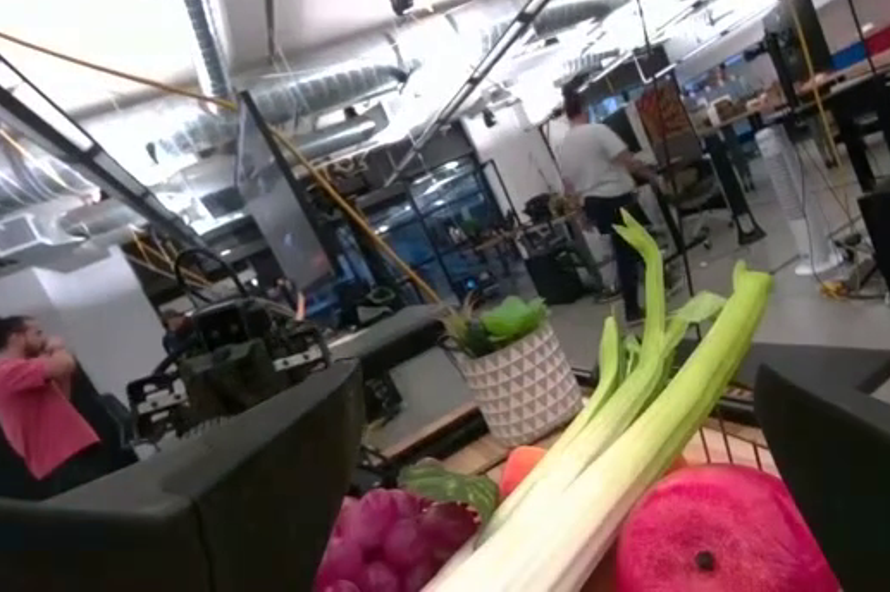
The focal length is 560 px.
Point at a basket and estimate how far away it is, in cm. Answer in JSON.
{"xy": [522, 382], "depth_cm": 67.3}
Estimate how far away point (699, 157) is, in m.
5.369
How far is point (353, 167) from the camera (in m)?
5.261
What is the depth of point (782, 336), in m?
2.705
